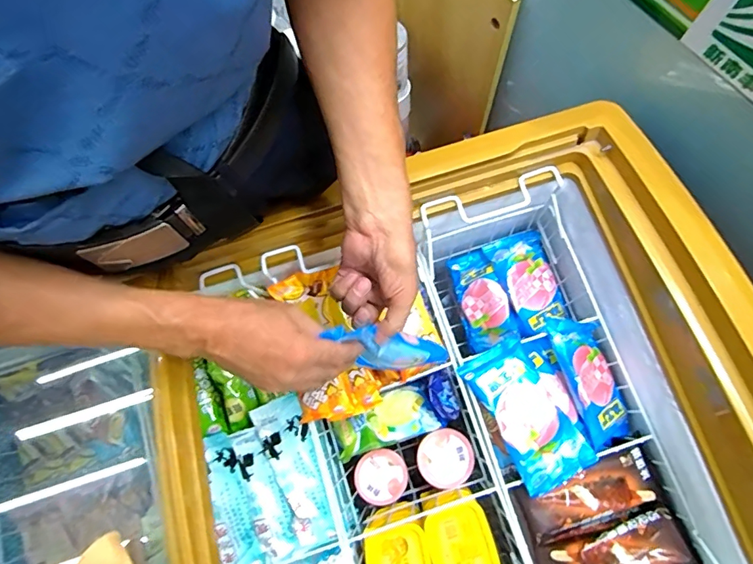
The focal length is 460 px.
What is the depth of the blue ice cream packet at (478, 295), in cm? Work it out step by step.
Edge pixels: (469, 252), (496, 344)
Real size: about 16.0 cm
Size in the image = sqrt((496 - 469)^2 + (344 - 252)^2) = 96 px
Distance from the camera = focal length * real size / size in the image = 460 * 16.0 / 96 = 76.7 cm
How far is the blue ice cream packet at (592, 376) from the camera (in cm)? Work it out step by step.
Edge pixels: (557, 317), (607, 447)
Real size: about 19.4 cm
Size in the image = sqrt((607 - 557)^2 + (447 - 317)^2) = 139 px
Distance from the camera = focal length * real size / size in the image = 460 * 19.4 / 139 = 64.2 cm
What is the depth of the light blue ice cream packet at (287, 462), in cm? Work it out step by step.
Edge pixels: (271, 400), (323, 545)
Real size: about 20.1 cm
Size in the image = sqrt((323 - 271)^2 + (545 - 400)^2) = 154 px
Distance from the camera = focal length * real size / size in the image = 460 * 20.1 / 154 = 60.0 cm
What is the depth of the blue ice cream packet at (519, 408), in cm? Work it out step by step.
Edge pixels: (488, 349), (565, 482)
Real size: about 20.4 cm
Size in the image = sqrt((565 - 488)^2 + (482 - 349)^2) = 154 px
Distance from the camera = focal length * real size / size in the image = 460 * 20.4 / 154 = 60.9 cm
